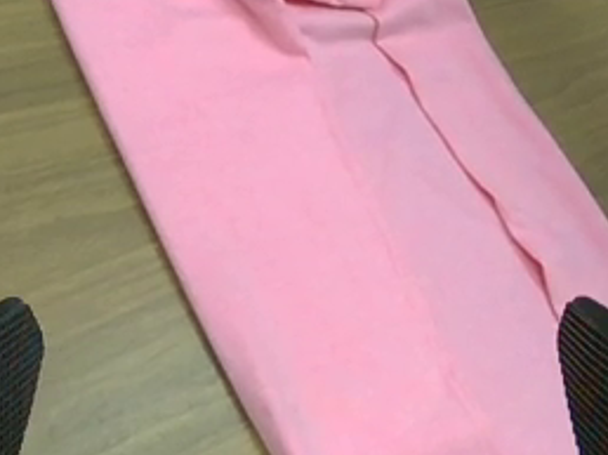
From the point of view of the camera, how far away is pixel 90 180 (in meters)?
0.394

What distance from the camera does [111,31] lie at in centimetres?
42.5

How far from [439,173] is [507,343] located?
95 millimetres

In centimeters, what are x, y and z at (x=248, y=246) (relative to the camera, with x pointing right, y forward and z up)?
(-2.4, 41.1, -0.8)

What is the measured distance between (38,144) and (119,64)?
5.6 centimetres

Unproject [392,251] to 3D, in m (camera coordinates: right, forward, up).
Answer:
(0.043, 0.448, -0.011)

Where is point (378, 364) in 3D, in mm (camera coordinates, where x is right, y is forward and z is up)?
(34, 417, -61)

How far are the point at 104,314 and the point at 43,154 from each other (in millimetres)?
74

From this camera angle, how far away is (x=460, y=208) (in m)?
0.482

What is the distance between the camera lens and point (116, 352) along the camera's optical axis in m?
0.367

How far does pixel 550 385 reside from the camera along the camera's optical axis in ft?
1.508

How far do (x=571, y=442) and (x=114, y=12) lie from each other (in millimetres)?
302

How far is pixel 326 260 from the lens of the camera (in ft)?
1.403

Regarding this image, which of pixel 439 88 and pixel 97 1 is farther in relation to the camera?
pixel 439 88

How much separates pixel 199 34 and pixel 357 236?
12.5 centimetres

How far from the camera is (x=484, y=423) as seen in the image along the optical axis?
430 mm

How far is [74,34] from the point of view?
41.5 centimetres

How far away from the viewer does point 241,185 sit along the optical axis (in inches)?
16.67

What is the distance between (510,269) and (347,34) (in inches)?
6.01
